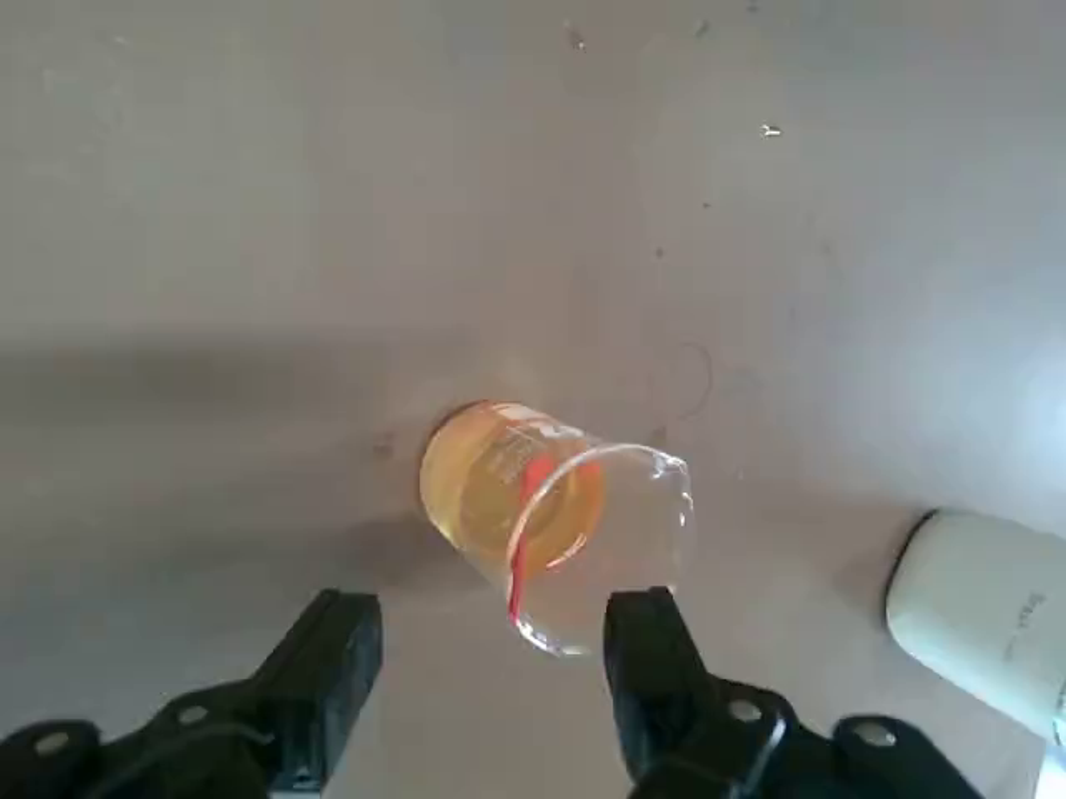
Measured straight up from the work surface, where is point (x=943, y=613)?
45 millimeters.

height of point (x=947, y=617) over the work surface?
49 millimeters.

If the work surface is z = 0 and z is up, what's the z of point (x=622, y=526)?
63 millimeters.

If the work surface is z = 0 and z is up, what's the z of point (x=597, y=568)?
63 millimeters.

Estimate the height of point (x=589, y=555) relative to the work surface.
56 millimeters.

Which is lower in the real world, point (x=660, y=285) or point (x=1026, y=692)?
Point (x=660, y=285).

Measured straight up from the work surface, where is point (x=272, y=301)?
0 millimeters.

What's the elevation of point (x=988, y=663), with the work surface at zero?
81 millimeters.

